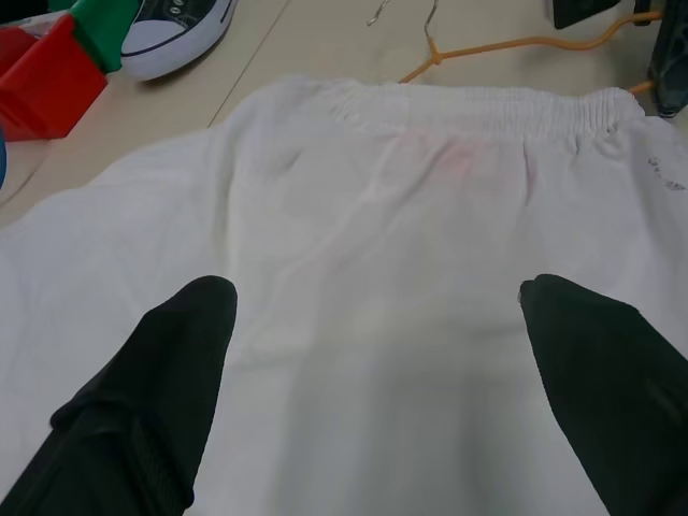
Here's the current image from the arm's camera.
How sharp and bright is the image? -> The image is rather soft and dimly lit, with muted shadows.
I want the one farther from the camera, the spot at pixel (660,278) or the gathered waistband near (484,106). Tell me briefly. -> I'd go with the gathered waistband near (484,106).
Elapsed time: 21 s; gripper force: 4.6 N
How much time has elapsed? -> 21 s
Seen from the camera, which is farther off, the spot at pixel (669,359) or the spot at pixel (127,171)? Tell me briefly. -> the spot at pixel (127,171)
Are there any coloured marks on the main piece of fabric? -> Yes, there is a faint pinkish stain near its top edge.
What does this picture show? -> A white garment with a gathered waistband lies spread out on a light floor between two dark gripper fingers, with a shoe, a red and green object and an orange hanger near the top.
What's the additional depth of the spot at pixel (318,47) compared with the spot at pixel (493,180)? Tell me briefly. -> Something like 0.149 meters.
